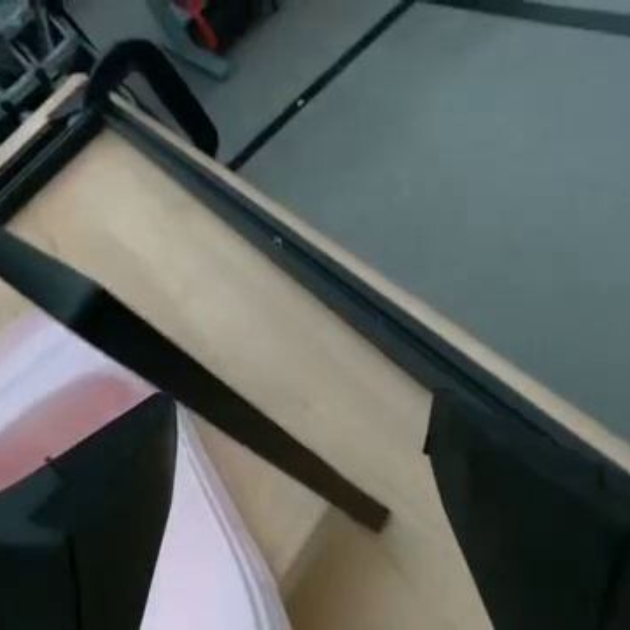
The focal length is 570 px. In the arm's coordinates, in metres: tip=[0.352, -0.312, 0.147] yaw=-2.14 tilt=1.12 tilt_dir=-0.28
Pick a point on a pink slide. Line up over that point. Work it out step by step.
Pink slide: at (55, 391)
Spot straight below the gripper: (472, 585)
Gap right in the picture ~ -0.139 m
Gap up in the picture ~ 0.075 m
Picture right, in the arm's axes = (cos(yaw), sin(yaw)) = (cos(-2.14), sin(-2.14)) = (-0.539, -0.842)
Picture up, in the arm's axes = (-sin(yaw), cos(yaw)) = (0.842, -0.539)
Move = gap right * picture right + gap up * picture up = -0.139 * (-0.539, -0.842) + 0.075 * (0.842, -0.539) = (0.138, 0.077) m
New position = tip + move = (0.352, -0.312) + (0.138, 0.077) = (0.490, -0.235) m
Length of the move = sqrt(0.138**2 + 0.077**2) = 0.158 m
Already lined up (within 0.02 m)? 0.158 >= 0.02, so no
